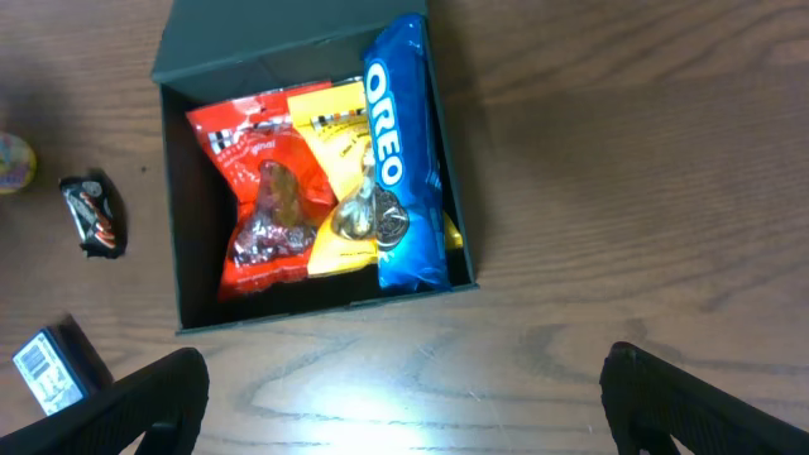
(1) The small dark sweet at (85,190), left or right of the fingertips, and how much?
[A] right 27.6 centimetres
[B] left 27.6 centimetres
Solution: B
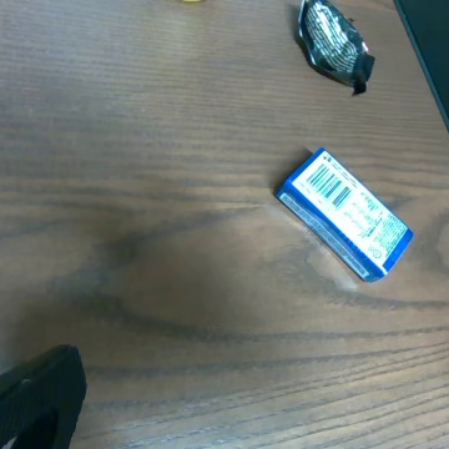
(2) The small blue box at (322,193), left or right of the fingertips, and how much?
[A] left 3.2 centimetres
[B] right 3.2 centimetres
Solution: B
